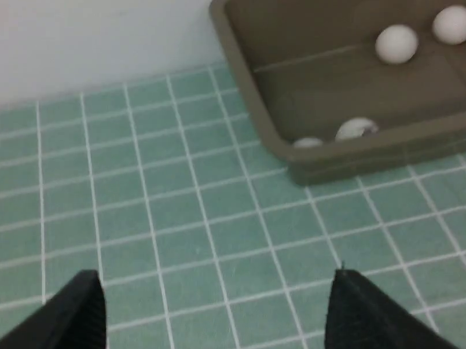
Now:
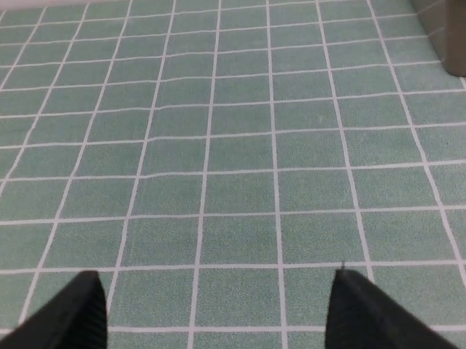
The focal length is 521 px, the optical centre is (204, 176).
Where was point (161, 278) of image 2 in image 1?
out of view
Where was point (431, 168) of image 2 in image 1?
[291, 293]
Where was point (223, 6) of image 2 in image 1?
[88, 111]
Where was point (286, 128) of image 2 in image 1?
[170, 265]
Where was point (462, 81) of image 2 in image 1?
[307, 190]
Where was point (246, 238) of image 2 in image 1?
out of view
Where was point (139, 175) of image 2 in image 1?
hidden
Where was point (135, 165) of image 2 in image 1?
hidden
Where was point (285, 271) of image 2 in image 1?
out of view
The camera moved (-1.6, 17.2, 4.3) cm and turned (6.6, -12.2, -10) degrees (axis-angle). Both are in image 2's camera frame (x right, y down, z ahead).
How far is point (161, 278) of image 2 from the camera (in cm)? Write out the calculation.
Match in image 1: out of view, so can't triangulate
Depth: about 31.5 cm
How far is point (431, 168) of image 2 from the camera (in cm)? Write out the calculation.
Match in image 1: (291, 293)
Lens distortion: small
Without the rotation = (291, 293) rotated by (-6.6, 12.2, 10) degrees = (386, 392)
Disparity in y = 392 - 168 = 224 px
Pixels from centre = 392 - 176 = 216 px
Depth = (focal length * move down - pixels from centre * move ahead) / disparity = (521 * 17.2 - 216 * 4.3) / 224 = (8961.2 - 928.8) / 224 = 8032.4 / 224 = 35.9 cm
